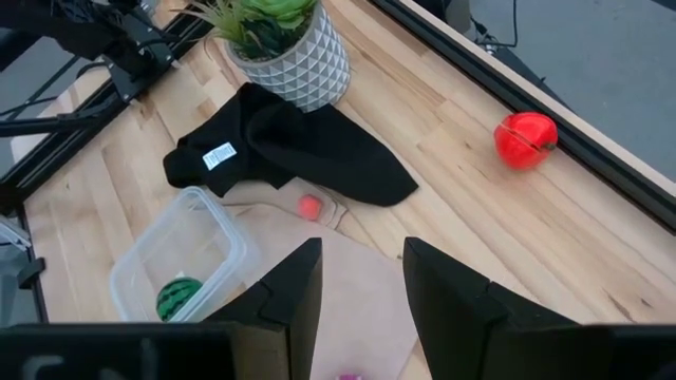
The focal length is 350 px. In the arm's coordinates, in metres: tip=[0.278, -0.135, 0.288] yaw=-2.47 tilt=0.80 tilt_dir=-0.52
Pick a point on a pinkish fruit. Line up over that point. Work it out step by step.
Pinkish fruit: pixel (308, 207)
Spot straight below the gripper: (443, 302)
Error right in the picture ≈ -0.153 m
Error up in the picture ≈ 0.118 m
Picture right, in the arm's axes = (cos(yaw), sin(yaw)) = (cos(-2.47), sin(-2.47)) = (-0.783, -0.622)
Picture up, in the arm's axes = (-sin(yaw), cos(yaw)) = (0.622, -0.783)
Move = error right · picture right + error up · picture up = -0.153 · (-0.783, -0.622) + 0.118 · (0.622, -0.783) = (0.193, 0.003) m
Target = tip + move = (0.278, -0.135) + (0.193, 0.003) = (0.471, -0.132) m
Distance to move = √(0.193² + 0.003²) = 0.193 m
Lined up before the move (within 0.02 m)? 0.193 ≥ 0.02, so no
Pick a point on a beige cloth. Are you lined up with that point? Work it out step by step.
Beige cloth: pixel (359, 285)
Spot straight below the gripper: (443, 302)
Error right in the picture ≈ -0.092 m
Error up in the picture ≈ 0.019 m
Picture right, in the arm's axes = (cos(yaw), sin(yaw)) = (cos(-2.47), sin(-2.47)) = (-0.783, -0.622)
Picture up, in the arm's axes = (-sin(yaw), cos(yaw)) = (0.622, -0.783)
Move = error right · picture right + error up · picture up = -0.092 · (-0.783, -0.622) + 0.019 · (0.622, -0.783) = (0.084, 0.042) m
Target = tip + move = (0.278, -0.135) + (0.084, 0.042) = (0.362, -0.093) m
Distance to move = √(0.084² + 0.042²) = 0.094 m
Lined up (within 0.02 m)? 0.094 ≥ 0.02, so no
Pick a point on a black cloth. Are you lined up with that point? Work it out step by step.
Black cloth: pixel (307, 153)
Spot straight below the gripper: (443, 302)
Error right in the picture ≈ -0.144 m
Error up in the picture ≈ 0.180 m
Picture right, in the arm's axes = (cos(yaw), sin(yaw)) = (cos(-2.47), sin(-2.47)) = (-0.783, -0.622)
Picture up, in the arm's axes = (-sin(yaw), cos(yaw)) = (0.622, -0.783)
Move = error right · picture right + error up · picture up = -0.144 · (-0.783, -0.622) + 0.180 · (0.622, -0.783) = (0.225, -0.051) m
Target = tip + move = (0.278, -0.135) + (0.225, -0.051) = (0.503, -0.186) m
Distance to move = √(0.225² + (-0.051)²) = 0.231 m
Lined up (within 0.02 m)? 0.231 ≥ 0.02, so no
